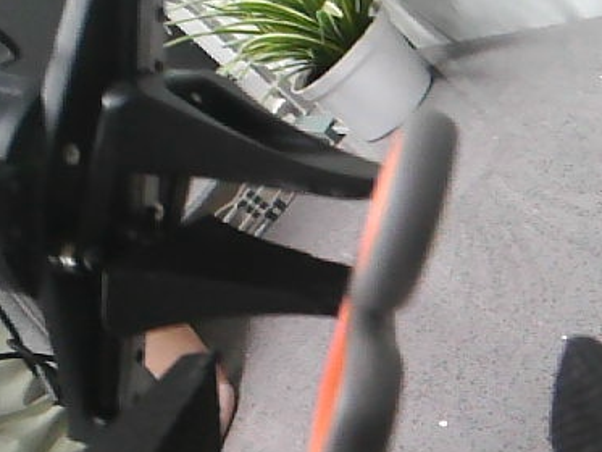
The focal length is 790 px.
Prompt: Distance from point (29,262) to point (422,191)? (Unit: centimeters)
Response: around 14.1 centimeters

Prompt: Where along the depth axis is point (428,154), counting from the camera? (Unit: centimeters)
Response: around 14.1 centimeters

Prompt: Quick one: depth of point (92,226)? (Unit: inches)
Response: around 9.4 inches

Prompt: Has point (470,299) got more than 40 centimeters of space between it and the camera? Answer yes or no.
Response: yes

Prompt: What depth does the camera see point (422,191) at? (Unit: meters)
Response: around 0.140 meters

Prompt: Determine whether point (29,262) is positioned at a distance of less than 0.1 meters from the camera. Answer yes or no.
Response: no

